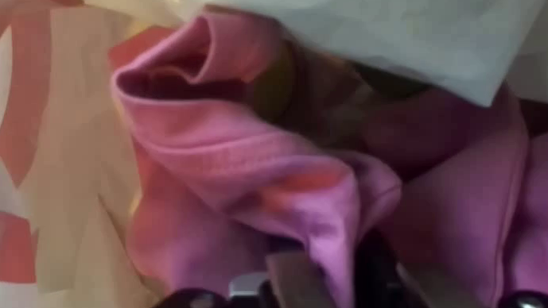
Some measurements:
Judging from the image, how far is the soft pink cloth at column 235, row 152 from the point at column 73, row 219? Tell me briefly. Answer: About 20.1 centimeters.
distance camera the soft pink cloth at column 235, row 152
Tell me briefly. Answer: I'd estimate 12.6 centimeters.
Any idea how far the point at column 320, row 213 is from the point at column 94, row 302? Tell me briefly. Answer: It comes to 21.3 centimeters.
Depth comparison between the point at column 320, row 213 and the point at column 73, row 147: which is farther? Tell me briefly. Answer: That's the point at column 73, row 147.
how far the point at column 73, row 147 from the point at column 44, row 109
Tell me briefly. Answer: I'd say 2.4 centimeters.
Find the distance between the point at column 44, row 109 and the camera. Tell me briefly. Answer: About 28.0 centimeters from the camera.
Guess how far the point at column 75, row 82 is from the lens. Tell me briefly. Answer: About 28.2 centimeters.
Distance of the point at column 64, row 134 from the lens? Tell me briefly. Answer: The depth is 28.7 centimeters.
